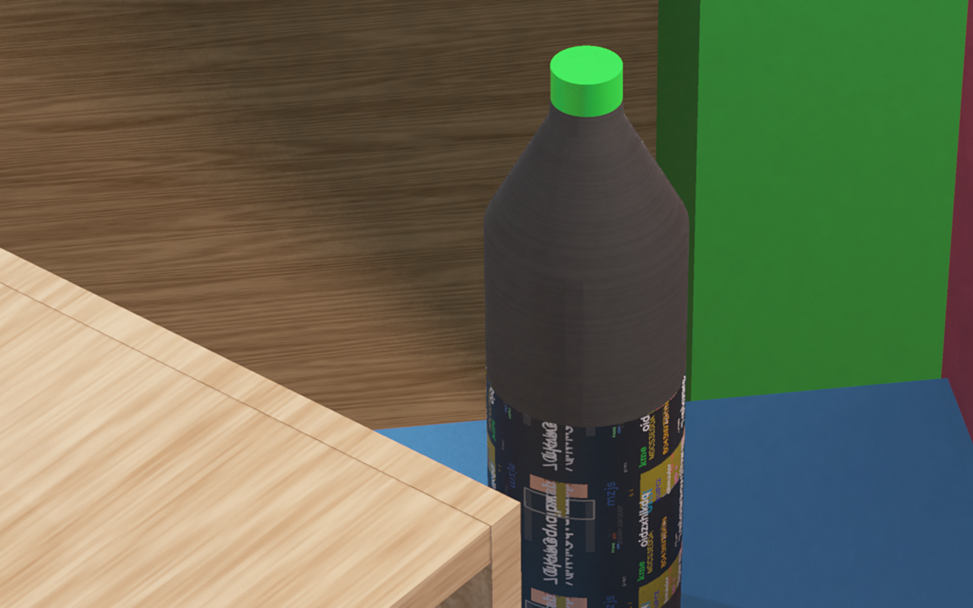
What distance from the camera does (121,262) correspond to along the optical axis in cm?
334.5

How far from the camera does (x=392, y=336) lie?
10.662 ft

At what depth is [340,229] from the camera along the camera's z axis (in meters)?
3.383

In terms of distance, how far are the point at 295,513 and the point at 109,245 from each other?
1.981 meters

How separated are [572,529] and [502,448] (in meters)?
0.047

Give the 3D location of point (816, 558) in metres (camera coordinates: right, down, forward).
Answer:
(0.157, 0.121, 1.788)

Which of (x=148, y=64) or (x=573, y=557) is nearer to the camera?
(x=573, y=557)

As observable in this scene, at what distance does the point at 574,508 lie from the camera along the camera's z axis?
1.647 meters

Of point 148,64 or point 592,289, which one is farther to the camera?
point 148,64

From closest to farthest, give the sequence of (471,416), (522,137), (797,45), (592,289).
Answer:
1. (592,289)
2. (797,45)
3. (471,416)
4. (522,137)

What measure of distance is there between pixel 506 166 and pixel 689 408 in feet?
5.210

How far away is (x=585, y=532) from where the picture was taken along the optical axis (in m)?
1.654

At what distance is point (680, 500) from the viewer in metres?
1.685

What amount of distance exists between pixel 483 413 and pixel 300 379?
163 mm

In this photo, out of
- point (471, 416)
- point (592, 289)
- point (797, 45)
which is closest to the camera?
point (592, 289)

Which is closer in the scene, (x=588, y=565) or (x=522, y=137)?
(x=588, y=565)

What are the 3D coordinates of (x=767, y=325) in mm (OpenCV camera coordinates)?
(213, 16, 2857)

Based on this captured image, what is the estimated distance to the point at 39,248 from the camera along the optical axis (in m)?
3.365

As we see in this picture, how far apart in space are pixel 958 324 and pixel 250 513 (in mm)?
565

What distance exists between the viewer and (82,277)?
3328 mm

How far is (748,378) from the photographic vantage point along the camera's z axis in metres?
2.884

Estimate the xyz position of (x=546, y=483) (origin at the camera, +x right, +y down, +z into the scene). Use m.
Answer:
(0.026, 0.078, 1.643)

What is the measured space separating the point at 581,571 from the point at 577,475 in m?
0.054
